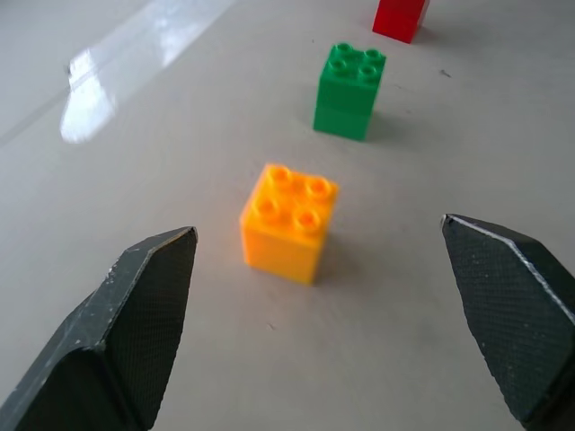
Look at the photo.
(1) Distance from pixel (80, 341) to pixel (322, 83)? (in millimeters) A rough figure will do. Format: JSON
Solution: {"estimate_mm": 168}
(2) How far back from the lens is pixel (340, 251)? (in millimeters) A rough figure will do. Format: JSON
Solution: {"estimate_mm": 160}
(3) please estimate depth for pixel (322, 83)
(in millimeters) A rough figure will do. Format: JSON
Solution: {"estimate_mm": 188}
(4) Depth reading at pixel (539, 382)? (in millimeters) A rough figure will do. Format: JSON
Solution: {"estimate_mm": 63}
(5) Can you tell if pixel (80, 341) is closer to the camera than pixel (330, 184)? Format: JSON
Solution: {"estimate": true}
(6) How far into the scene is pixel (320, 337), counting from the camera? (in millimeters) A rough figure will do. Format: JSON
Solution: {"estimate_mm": 138}
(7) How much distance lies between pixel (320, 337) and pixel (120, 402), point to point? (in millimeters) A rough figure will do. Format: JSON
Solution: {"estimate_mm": 88}
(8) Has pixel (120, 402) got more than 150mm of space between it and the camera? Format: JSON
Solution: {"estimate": false}
